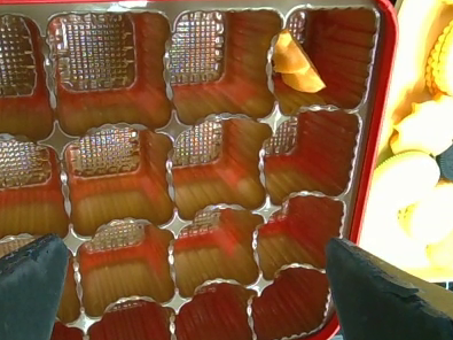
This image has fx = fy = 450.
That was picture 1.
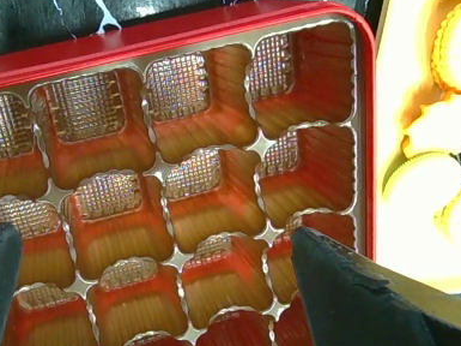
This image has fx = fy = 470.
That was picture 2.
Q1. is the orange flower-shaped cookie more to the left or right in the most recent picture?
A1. Right.

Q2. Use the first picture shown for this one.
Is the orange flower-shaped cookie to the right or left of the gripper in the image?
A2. Right.

